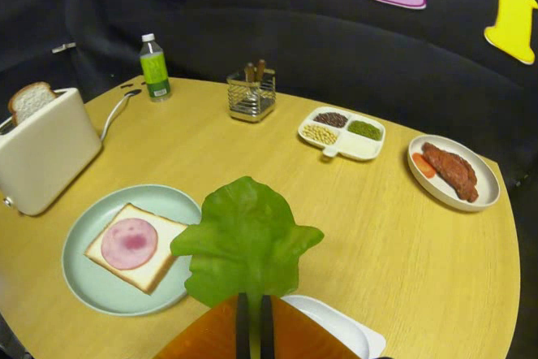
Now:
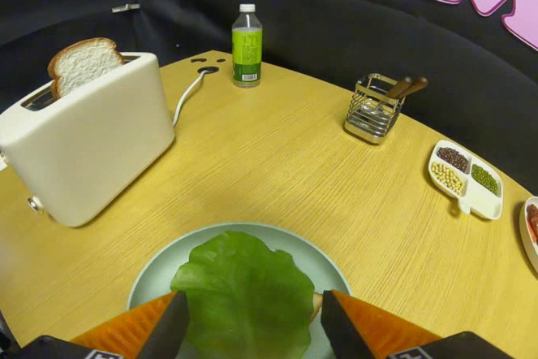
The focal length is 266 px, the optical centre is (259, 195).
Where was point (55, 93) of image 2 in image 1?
[15, 123]
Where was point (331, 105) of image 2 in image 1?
[225, 101]
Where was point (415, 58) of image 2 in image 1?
[290, 46]
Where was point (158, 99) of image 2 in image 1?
[85, 121]
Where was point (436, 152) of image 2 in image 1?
[313, 117]
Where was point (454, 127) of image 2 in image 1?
[342, 96]
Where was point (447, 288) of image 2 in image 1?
[316, 217]
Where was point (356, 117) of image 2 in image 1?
[240, 105]
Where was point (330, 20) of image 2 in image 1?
[218, 32]
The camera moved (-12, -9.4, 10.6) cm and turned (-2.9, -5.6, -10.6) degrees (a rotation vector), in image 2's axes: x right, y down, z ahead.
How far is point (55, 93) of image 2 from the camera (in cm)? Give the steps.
In image 1: (15, 123)
Lens distortion: too large to triangulate
Estimated depth ≈ 20.2 cm
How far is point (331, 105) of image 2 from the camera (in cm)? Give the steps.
In image 1: (225, 101)
Lens distortion: too large to triangulate
Estimated depth ≈ 50.4 cm
